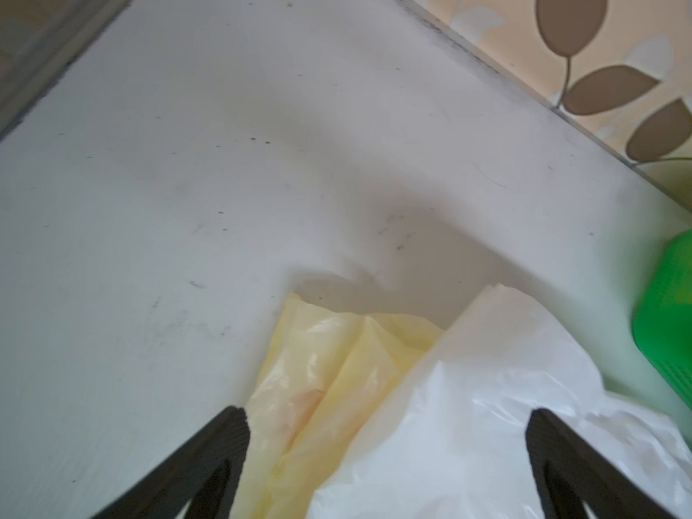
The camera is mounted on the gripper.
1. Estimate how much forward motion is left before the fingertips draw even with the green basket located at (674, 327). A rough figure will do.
0.19 m
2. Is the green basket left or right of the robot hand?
Right
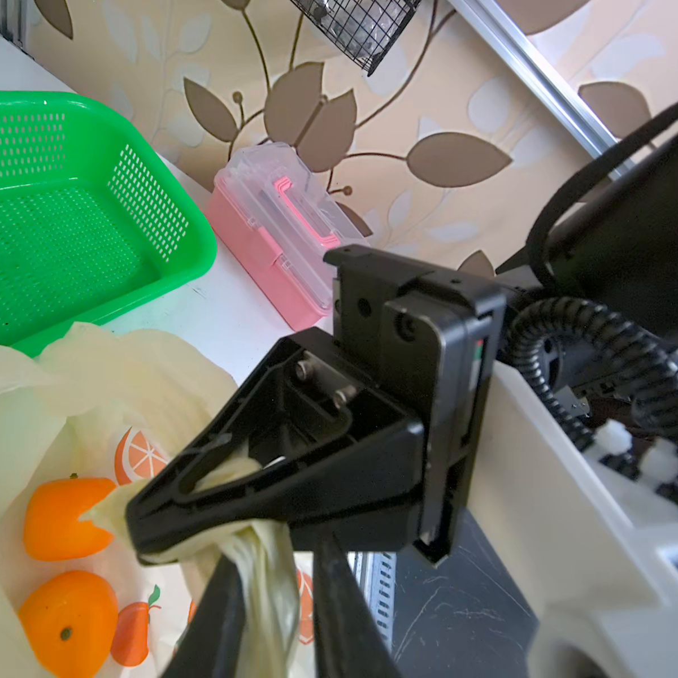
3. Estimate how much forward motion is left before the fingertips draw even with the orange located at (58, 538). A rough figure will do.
0.14 m
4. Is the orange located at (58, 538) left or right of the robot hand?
Left
